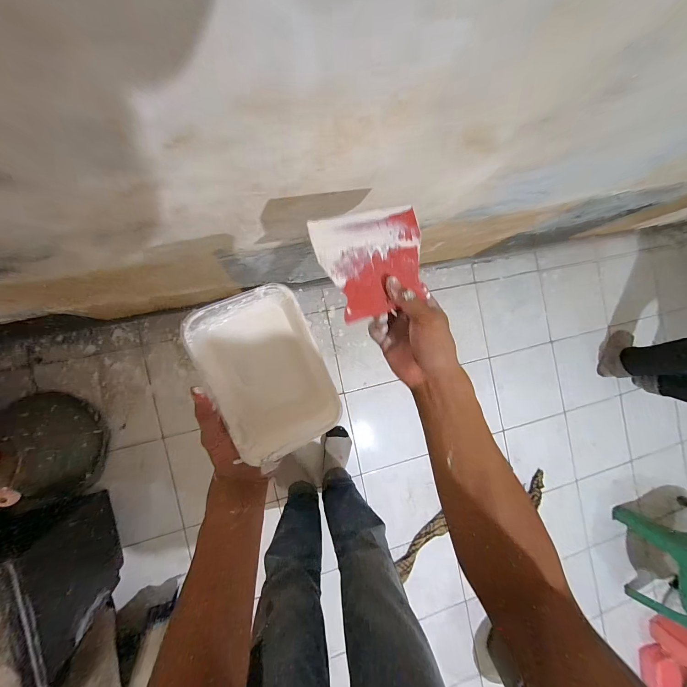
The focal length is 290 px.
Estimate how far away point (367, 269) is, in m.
0.312
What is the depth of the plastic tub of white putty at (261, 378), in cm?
31.5
